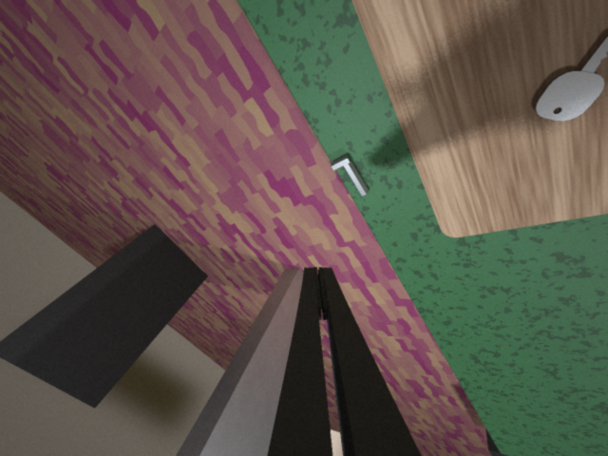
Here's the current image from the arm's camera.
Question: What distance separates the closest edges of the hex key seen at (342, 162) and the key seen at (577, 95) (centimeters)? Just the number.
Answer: 12.7

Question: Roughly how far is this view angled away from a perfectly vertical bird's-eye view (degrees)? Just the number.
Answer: 46

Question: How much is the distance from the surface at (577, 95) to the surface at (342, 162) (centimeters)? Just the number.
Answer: 15.5

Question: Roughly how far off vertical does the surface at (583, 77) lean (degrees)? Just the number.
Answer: 89

